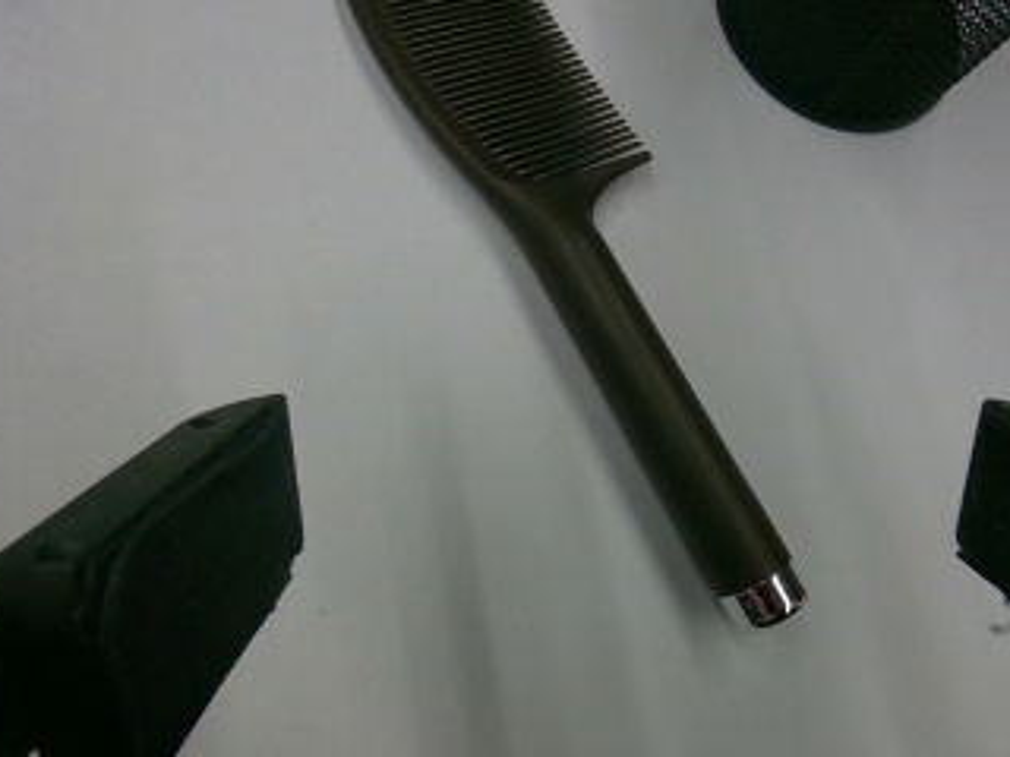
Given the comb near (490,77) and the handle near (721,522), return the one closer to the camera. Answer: The handle is closer.
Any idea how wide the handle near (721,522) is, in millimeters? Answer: 17 millimeters or so.
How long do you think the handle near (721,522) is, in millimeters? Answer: Roughly 104 millimeters.
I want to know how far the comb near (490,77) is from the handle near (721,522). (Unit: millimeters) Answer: Close to 127 millimeters.
